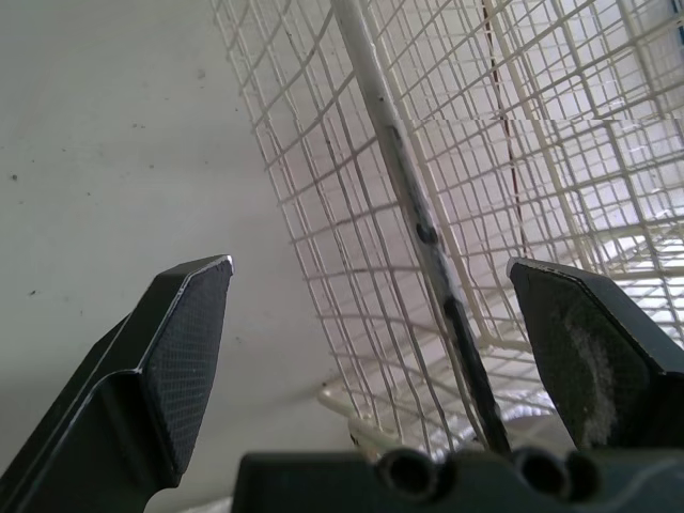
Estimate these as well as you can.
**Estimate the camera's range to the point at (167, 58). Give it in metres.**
Roughly 0.164 metres

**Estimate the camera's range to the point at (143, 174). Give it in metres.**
Roughly 0.155 metres

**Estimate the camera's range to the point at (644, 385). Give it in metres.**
Roughly 0.060 metres

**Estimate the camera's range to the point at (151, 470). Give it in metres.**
Roughly 0.067 metres

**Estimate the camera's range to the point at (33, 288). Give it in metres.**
Roughly 0.137 metres

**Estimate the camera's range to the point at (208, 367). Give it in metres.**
Roughly 0.086 metres

